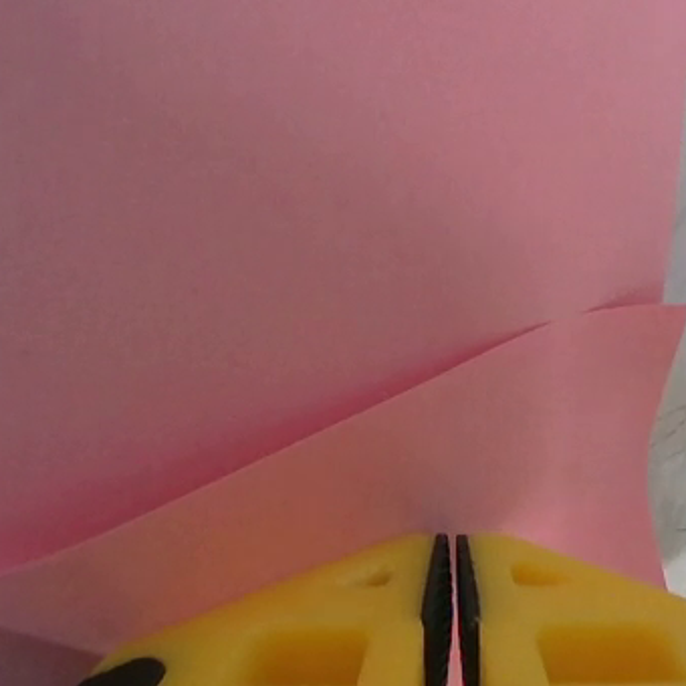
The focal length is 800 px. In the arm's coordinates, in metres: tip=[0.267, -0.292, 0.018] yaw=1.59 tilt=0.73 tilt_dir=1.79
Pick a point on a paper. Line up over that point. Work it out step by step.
Paper: at (473, 430)
Going straight down, the gripper lands at: (437, 563)
Error right in the image ~ 0.005 m
Error up in the image ~ 0.017 m
Image right, in the arm's axes = (cos(yaw), sin(yaw)) = (cos(1.59), sin(1.59)) = (-0.019, 1.000)
Image up, in the arm's axes = (-sin(yaw), cos(yaw)) = (-1.000, -0.019)
Move = error right * image right + error up * image up = 0.005 * (-0.019, 1.000) + 0.017 * (-1.000, -0.019) = (-0.017, 0.005) m
Goal = tip + move = (0.267, -0.292) + (-0.017, 0.005) = (0.250, -0.287) m
Length of the move = sqrt((-0.017)**2 + 0.005**2) = 0.018 m
Lined up before the move (within 0.02 m)? 0.018 < 0.02, so yes
